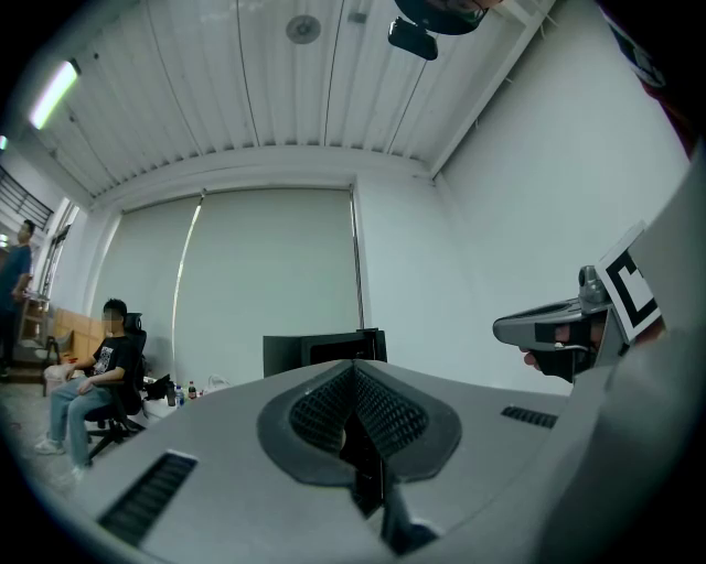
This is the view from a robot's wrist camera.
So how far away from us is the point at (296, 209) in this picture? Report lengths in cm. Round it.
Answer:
Approximately 172 centimetres.
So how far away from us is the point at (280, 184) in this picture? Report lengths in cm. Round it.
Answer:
Approximately 172 centimetres.
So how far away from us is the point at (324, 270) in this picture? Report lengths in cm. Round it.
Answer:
Approximately 160 centimetres.
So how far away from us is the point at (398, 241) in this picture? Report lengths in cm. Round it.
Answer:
Approximately 163 centimetres.
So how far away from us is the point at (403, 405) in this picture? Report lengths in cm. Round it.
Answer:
Approximately 6 centimetres.
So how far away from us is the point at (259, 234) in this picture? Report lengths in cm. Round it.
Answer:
Approximately 156 centimetres.
